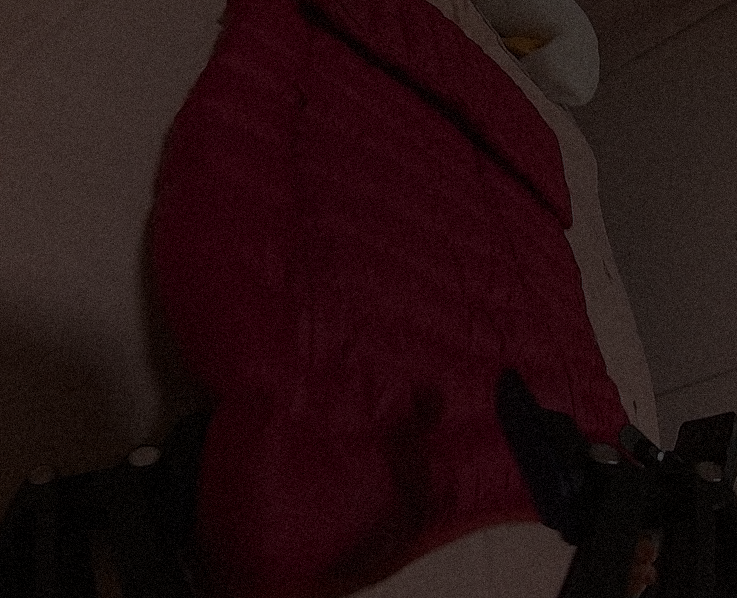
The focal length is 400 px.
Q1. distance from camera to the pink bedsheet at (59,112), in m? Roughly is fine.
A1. 0.10 m.

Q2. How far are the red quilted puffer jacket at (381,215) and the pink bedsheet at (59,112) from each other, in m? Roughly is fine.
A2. 0.14 m.

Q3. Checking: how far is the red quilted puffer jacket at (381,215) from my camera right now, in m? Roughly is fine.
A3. 0.17 m.

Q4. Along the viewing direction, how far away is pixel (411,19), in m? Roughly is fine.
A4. 0.25 m.

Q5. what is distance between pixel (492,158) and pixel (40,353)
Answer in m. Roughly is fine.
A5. 0.33 m.

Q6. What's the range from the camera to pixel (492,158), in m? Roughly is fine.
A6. 0.31 m.

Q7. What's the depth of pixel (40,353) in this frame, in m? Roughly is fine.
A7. 0.08 m.

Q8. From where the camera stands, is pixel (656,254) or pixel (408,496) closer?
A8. Pixel (408,496).

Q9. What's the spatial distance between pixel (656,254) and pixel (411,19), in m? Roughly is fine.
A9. 1.20 m.

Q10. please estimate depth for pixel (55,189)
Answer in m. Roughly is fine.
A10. 0.09 m.

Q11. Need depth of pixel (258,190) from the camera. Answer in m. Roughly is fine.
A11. 0.12 m.

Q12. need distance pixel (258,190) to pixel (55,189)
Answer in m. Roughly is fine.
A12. 0.07 m.

